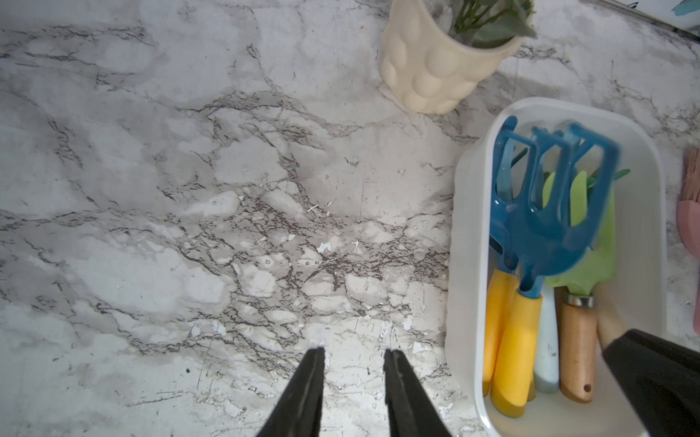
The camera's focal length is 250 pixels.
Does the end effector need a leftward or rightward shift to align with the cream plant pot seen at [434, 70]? right
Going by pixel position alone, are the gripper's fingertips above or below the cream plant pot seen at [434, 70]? below
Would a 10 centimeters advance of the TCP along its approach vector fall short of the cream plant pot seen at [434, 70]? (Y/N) Y
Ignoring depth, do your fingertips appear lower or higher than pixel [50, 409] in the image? higher
